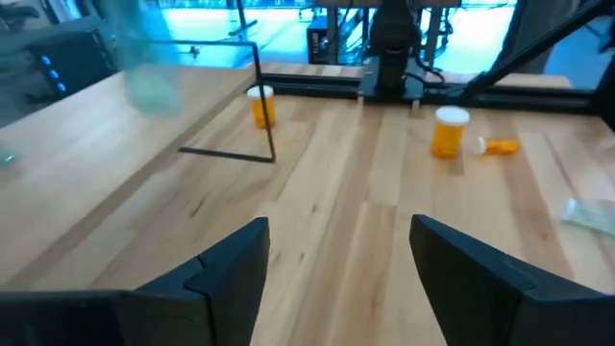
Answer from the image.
**State whether the white cap at (452, 115) appears left or right of the gripper. Format: JSON**
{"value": "right"}

**how far do the fingers have to go forward to get to the white cap at (452, 115)
Measure in inches. Format: JSON**
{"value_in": 13.8}

